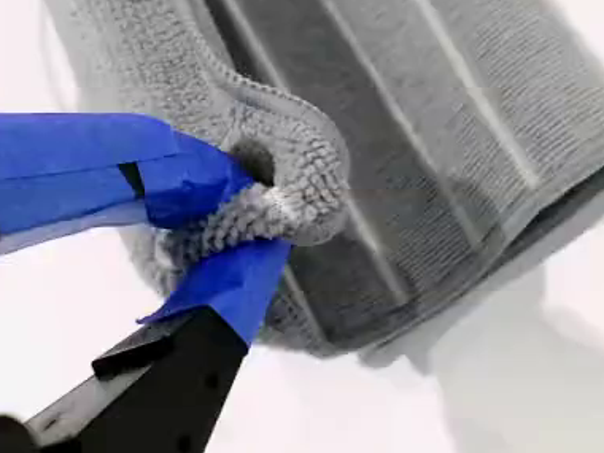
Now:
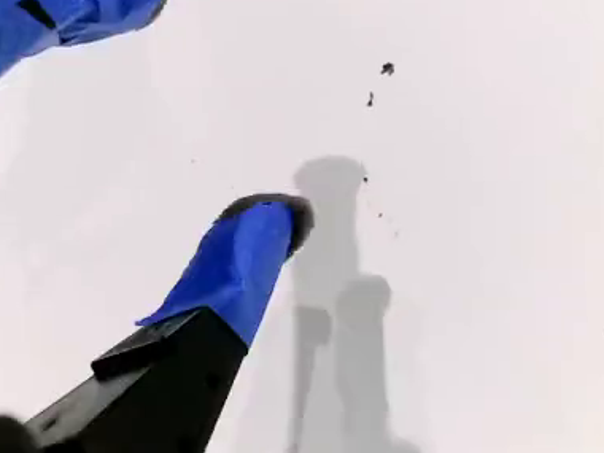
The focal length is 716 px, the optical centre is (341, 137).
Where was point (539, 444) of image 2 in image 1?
out of view
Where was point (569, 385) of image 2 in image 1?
out of view
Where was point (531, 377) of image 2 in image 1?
out of view
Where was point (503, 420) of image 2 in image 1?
out of view
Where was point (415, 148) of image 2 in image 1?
out of view
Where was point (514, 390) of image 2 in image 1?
out of view
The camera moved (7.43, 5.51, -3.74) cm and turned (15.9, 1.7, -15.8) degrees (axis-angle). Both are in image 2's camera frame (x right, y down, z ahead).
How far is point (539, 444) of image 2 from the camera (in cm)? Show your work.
Same point in image 1: out of view, so can't triangulate
Estimated depth ≈ 12.2 cm
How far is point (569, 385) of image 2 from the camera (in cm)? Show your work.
Same point in image 1: out of view, so can't triangulate
Estimated depth ≈ 12.2 cm
